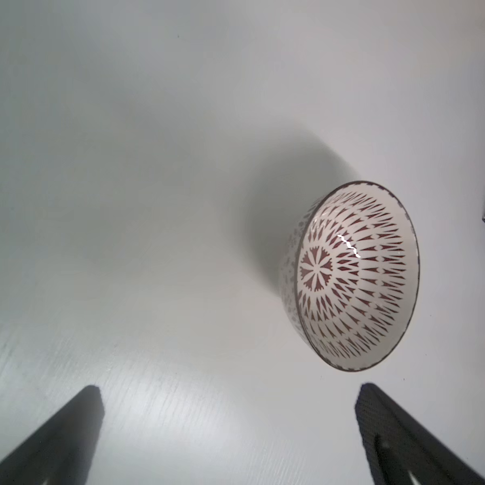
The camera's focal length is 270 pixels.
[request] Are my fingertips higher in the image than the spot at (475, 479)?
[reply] yes
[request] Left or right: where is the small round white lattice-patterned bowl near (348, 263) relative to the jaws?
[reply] right
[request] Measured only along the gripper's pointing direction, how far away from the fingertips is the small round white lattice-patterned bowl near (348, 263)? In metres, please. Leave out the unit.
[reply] 0.131
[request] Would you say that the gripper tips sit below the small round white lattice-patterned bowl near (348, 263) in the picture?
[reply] yes
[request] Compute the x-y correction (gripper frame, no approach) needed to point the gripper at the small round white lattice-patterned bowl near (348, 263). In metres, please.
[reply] right 0.100, down 0.030
